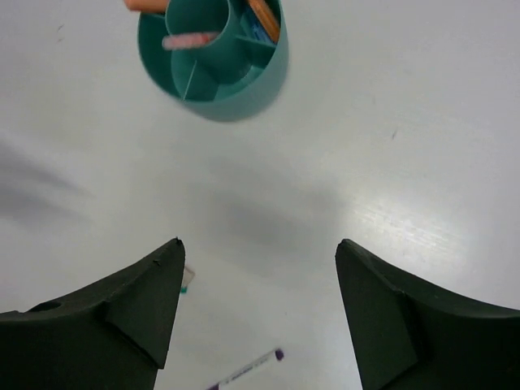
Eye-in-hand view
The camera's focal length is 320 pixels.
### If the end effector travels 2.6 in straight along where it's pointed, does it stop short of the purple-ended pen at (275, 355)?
No.

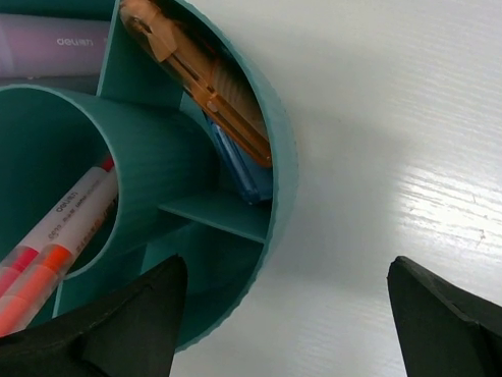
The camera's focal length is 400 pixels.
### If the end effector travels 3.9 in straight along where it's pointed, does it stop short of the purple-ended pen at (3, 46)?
No.

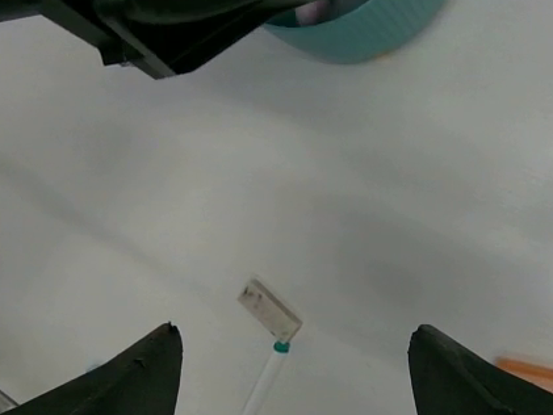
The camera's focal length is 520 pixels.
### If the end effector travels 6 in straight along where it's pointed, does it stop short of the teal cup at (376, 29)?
Yes.

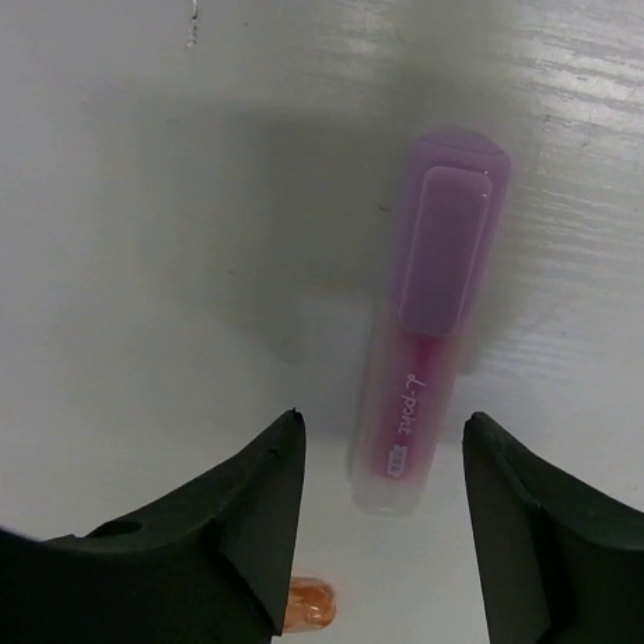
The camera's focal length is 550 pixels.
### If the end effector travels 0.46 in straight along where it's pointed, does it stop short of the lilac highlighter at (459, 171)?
Yes.

